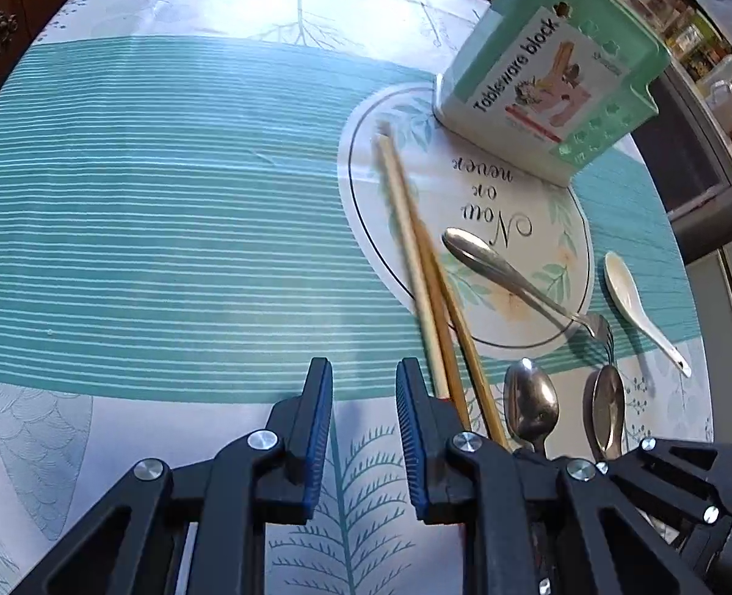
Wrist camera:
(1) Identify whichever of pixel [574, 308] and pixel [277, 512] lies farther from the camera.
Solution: Pixel [574, 308]
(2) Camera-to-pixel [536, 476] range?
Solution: Approximately 7.4 centimeters
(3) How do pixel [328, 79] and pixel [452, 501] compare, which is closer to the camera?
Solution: Pixel [452, 501]
